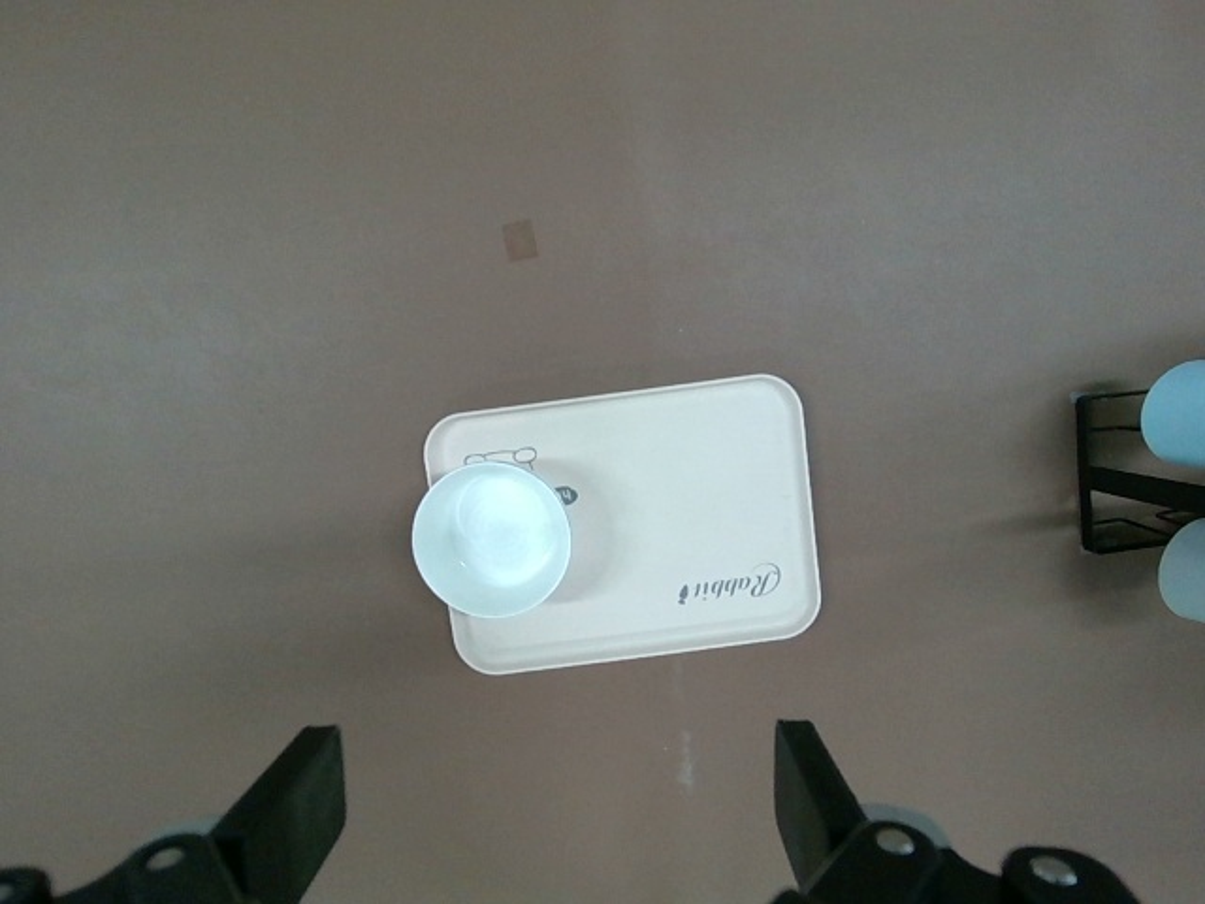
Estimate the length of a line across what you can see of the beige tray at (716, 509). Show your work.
Actual size: about 22.0 cm
Edges: (607, 394), (641, 655)
Size in the image = sqrt((641 - 607)^2 + (655 - 394)^2) = 263 px
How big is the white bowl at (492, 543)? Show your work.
Actual size: about 11.9 cm
Edges: (413, 540), (571, 540)
Size in the image = 571 - 413 = 158 px
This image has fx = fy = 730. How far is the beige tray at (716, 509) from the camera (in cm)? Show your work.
Distance from the camera = focal length * actual size / size in the image = 730 * 22.0 / 263 = 61.1 cm
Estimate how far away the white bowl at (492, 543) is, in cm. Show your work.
Distance from the camera = focal length * actual size / size in the image = 730 * 11.9 / 158 = 55.0 cm
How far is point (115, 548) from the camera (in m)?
0.60
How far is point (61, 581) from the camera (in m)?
0.61
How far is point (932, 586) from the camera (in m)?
0.61
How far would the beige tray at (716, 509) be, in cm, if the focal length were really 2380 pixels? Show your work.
Distance from the camera = focal length * actual size / size in the image = 2380 * 22.0 / 263 = 199.1 cm
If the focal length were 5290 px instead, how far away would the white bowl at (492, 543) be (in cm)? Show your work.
Distance from the camera = focal length * actual size / size in the image = 5290 * 11.9 / 158 = 398.4 cm
